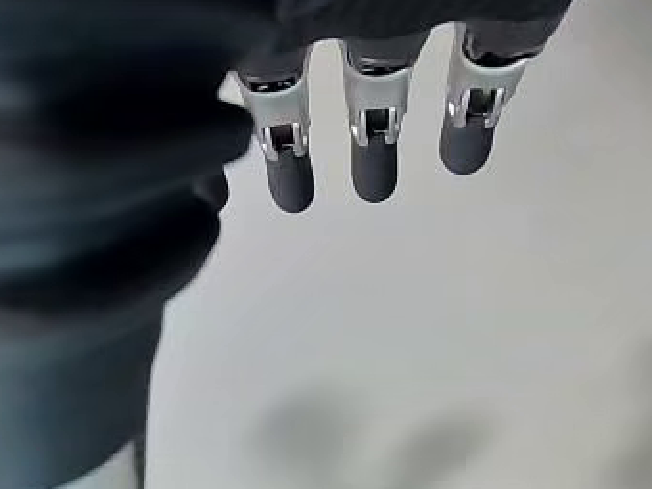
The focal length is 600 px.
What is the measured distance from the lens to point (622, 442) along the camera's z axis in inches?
16.44

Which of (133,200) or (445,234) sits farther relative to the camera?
(445,234)

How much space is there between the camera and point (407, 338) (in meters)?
0.423

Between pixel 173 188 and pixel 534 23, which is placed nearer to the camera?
pixel 173 188

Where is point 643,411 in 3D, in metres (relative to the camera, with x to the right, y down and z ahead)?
(0.216, 0.113, 0.420)

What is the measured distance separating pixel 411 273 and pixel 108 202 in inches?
14.85

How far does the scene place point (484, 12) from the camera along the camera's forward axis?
9.4 centimetres

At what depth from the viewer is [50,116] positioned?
0.054m

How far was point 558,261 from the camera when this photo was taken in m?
0.435

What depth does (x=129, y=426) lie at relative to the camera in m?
0.087

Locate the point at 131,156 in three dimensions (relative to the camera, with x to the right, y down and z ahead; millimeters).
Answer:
(-20, -9, 61)

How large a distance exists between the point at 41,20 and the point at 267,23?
0.029 m

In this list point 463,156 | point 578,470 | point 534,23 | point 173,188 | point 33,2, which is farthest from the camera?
point 578,470

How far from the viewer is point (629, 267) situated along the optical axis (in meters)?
0.435

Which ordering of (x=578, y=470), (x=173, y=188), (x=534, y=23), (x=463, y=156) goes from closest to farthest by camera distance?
(x=173, y=188), (x=534, y=23), (x=463, y=156), (x=578, y=470)

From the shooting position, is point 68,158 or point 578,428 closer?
point 68,158

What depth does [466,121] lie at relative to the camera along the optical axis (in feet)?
0.562

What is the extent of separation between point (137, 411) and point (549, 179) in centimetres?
40.4

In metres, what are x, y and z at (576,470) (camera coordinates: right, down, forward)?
(0.169, 0.153, 0.416)

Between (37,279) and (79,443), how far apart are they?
0.025 meters

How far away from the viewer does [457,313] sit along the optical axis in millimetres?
426

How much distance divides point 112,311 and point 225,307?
0.360 m
